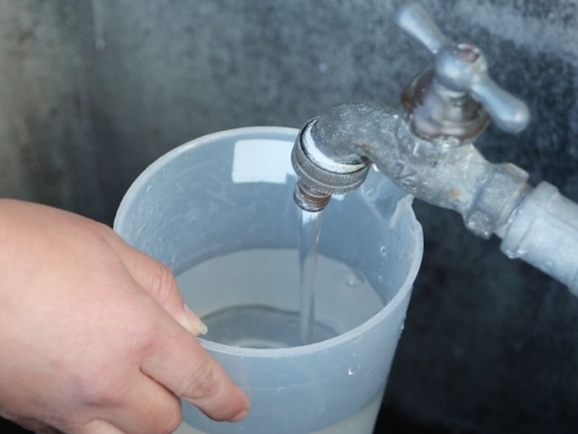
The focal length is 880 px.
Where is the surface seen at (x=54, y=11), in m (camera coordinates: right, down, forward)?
(-0.17, -0.15, 0.63)

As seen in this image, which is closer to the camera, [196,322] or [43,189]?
[196,322]

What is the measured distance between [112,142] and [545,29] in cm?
36

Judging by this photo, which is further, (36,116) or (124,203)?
(36,116)

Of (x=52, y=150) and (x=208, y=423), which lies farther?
(x=52, y=150)

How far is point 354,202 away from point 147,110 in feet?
0.66

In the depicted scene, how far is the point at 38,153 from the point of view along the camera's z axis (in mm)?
696

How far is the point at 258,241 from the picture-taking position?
667mm

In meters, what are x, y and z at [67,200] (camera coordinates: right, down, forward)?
(-0.19, -0.01, 0.75)

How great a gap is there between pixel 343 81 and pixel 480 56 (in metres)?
0.26

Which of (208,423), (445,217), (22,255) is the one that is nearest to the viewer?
(22,255)

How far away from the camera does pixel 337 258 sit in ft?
2.16

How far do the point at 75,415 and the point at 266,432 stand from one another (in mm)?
130

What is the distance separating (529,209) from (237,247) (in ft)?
0.97

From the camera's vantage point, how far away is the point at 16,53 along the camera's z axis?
0.63 m

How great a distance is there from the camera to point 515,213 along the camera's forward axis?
42 centimetres

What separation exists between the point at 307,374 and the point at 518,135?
8.7 inches

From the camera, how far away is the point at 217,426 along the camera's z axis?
0.54m

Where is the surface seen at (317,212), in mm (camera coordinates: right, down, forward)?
(17, -3, 536)

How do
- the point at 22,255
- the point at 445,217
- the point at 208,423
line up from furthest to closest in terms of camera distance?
the point at 445,217 > the point at 208,423 > the point at 22,255

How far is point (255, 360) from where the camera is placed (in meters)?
0.48

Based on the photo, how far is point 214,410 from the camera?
48cm

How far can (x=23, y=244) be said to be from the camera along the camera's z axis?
16.9 inches
